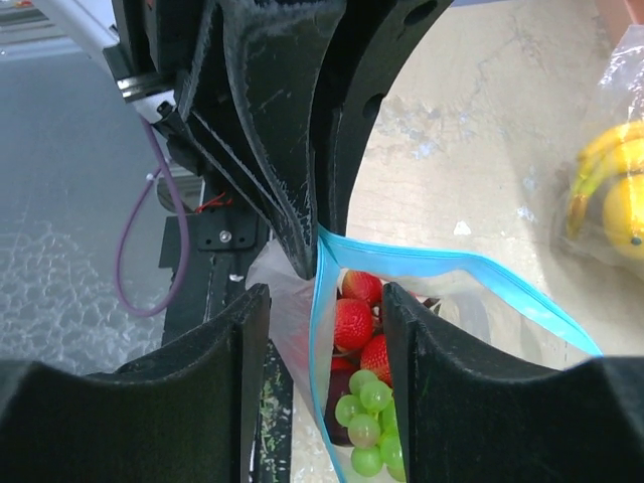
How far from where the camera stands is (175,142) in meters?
0.361

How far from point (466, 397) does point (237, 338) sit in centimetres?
5.6

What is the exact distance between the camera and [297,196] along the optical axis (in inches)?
4.82

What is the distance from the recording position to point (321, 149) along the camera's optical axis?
0.392ft

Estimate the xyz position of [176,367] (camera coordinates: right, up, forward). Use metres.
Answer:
(-0.027, -0.022, 0.070)

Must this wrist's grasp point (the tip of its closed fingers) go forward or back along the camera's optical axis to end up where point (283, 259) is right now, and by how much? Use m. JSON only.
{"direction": "forward", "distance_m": 0.023}

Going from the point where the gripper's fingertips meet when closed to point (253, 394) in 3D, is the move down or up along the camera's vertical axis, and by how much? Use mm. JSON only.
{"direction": "down", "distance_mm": 27}

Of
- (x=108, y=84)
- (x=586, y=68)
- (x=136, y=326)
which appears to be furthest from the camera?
(x=108, y=84)

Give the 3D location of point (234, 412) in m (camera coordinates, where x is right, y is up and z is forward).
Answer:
(-0.022, -0.038, 0.091)

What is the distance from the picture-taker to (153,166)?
0.513 meters

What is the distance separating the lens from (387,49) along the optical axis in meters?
0.092

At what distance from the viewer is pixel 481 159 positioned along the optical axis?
0.450 m

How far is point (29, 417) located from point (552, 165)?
1.626 feet

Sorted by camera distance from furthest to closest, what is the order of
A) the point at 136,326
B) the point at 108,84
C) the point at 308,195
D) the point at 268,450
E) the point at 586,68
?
the point at 108,84
the point at 586,68
the point at 136,326
the point at 268,450
the point at 308,195

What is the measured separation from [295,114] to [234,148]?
4.5 cm

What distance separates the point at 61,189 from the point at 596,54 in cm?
70.5

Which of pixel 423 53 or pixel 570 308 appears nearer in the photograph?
pixel 570 308

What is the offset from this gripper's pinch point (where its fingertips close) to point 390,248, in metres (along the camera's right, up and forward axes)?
(0.025, 0.015, 0.003)

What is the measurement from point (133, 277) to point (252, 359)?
1.325 feet

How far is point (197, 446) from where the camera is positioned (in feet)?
0.225

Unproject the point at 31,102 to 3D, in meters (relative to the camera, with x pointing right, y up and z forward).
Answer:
(-0.456, 0.222, 0.599)

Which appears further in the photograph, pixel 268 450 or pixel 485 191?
pixel 485 191

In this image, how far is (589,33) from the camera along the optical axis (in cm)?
49.1

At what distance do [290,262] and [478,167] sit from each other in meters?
0.349

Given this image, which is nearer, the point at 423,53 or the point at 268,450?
the point at 268,450

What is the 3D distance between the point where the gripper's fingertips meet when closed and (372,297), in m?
0.184

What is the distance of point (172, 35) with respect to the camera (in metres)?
0.086
